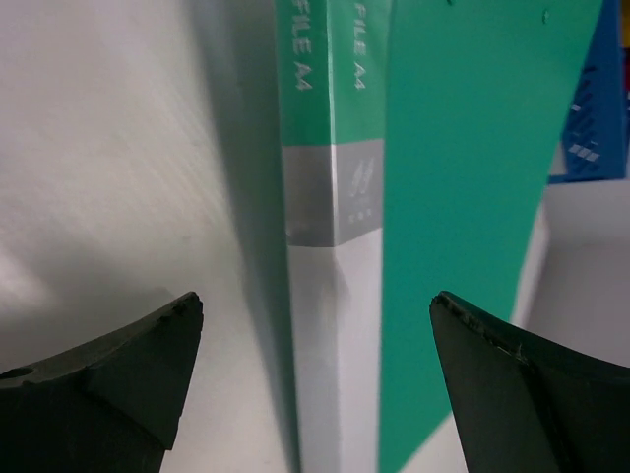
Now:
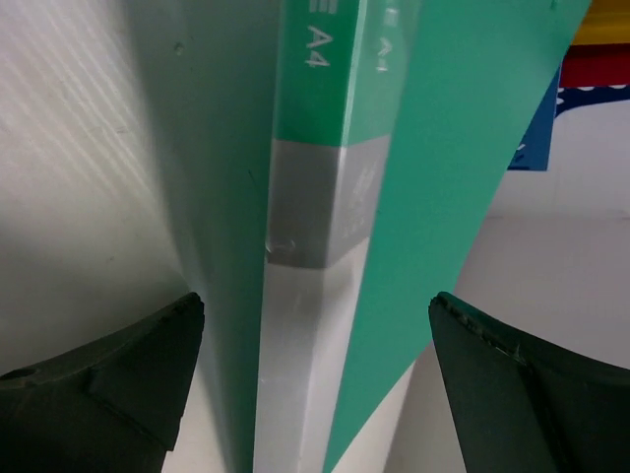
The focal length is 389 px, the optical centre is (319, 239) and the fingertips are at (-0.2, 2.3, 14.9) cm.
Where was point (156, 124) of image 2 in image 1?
[222, 141]
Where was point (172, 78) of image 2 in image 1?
[235, 108]
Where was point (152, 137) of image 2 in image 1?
[219, 150]
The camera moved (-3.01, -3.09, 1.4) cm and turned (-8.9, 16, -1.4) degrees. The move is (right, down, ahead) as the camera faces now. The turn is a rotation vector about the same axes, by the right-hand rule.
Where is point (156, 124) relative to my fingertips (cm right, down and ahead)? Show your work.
In image 1: (222, 141)
Lens distortion: small
With the camera's turn undone = (222, 141) rotated by (8.9, -16, 1.4) degrees = (88, 52)
Disparity in y = 52 - 124 = -72 px
Pixels from centre = 52 - 239 = -187 px
Depth = (focal length × move down - pixels from centre × move ahead) / disparity = (389 × (-3.09) - (-187) × 1.4) / (-72) = (-1202.01 - (-261.8)) / (-72) = -940.21 / (-72) = 13.1 cm
Right of the camera = (x - centre x) × depth / focal length = (156 - 319) × 13.1 / 389 = -5.5 cm
Down from the camera = (y - centre y) × depth / focal length = (124 - 239) × 13.1 / 389 = -3.9 cm
Offset = (right, down, depth) - fingertips = (-5.5, -3.9, 13.1) - (-0.2, 2.3, 14.9) = (-5.3, -6.2, -1.8) cm
Would the fingertips close on that exact spot? no
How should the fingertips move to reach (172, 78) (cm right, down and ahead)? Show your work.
In image 1: (235, 108)
Lens distortion: small
With the camera's turn undone = (235, 108) rotated by (8.9, -16, 1.4) degrees = (104, 12)
Disparity in x = 104 - 172 = -68 px
Pixels from centre = 104 - 319 = -215 px
Depth = (focal length × move right - pixels from centre × move ahead) / disparity = (389 × (-3.01) - (-215) × 1.4) / (-68) = (-1170.89 - (-301)) / (-68) = -869.89 / (-68) = 12.8 cm
Right of the camera = (x - centre x) × depth / focal length = (172 - 319) × 12.8 / 389 = -4.8 cm
Down from the camera = (y - centre y) × depth / focal length = (78 - 239) × 12.8 / 389 = -5.3 cm
Offset = (right, down, depth) - fingertips = (-4.8, -5.3, 12.8) - (-0.2, 2.3, 14.9) = (-4.6, -7.6, -2.1) cm
Would the fingertips close on that exact spot? no
